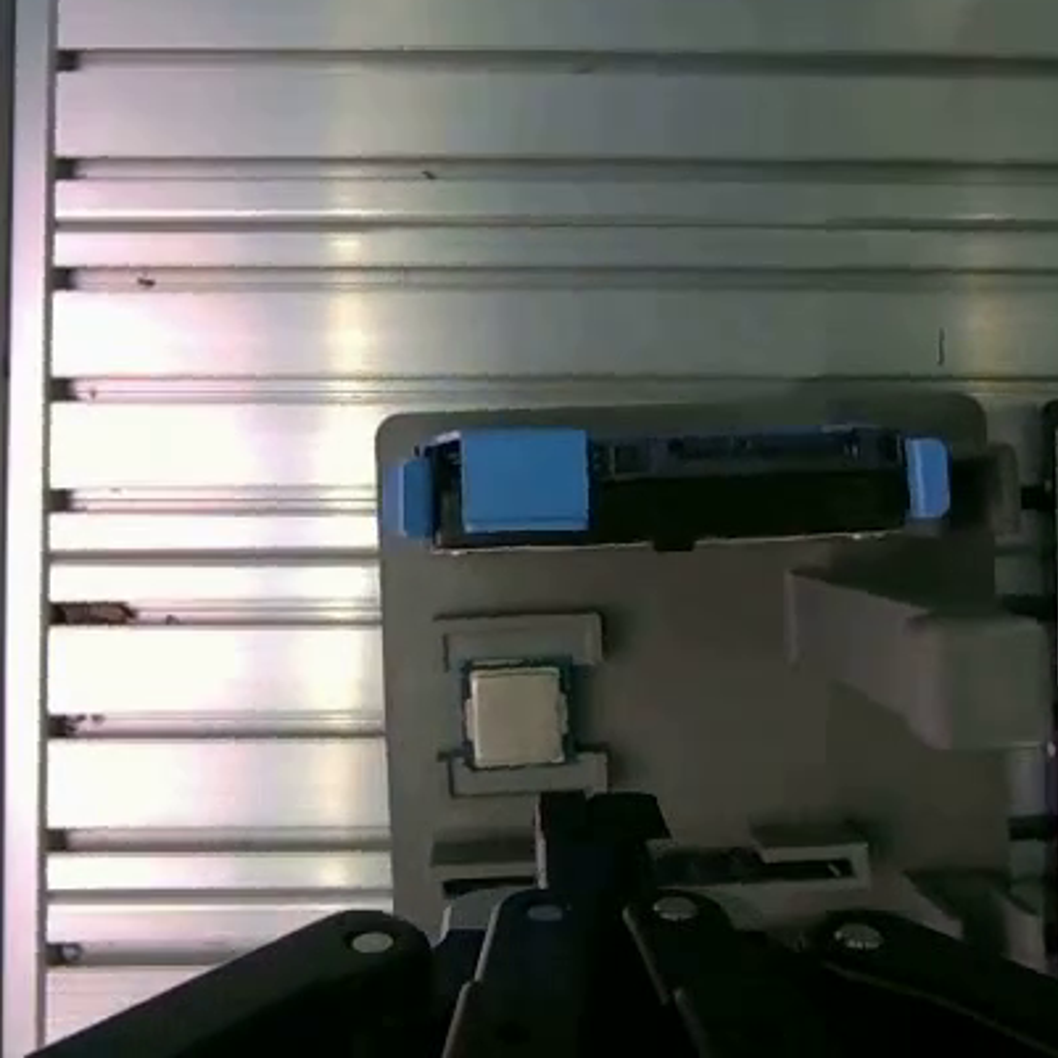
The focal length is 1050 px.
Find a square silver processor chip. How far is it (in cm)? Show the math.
Position in the image: (515, 703)
Endpoints: (465, 716), (565, 716)
Size in the image = 565 - 465 = 100 px
True size ≈ 3.4 cm
Distance from the camera = focal length · true size / size in the image = 1050 · 3.4 / 100 = 35.7 cm
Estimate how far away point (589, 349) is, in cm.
37.8
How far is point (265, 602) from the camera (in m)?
0.372
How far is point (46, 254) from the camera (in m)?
0.376
